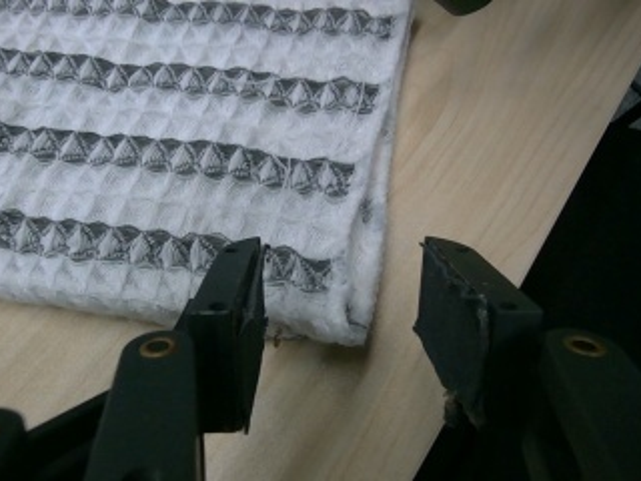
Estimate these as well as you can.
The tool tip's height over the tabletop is 0.016 m.
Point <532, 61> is 0.000 m above the tabletop.
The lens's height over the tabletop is 0.123 m.
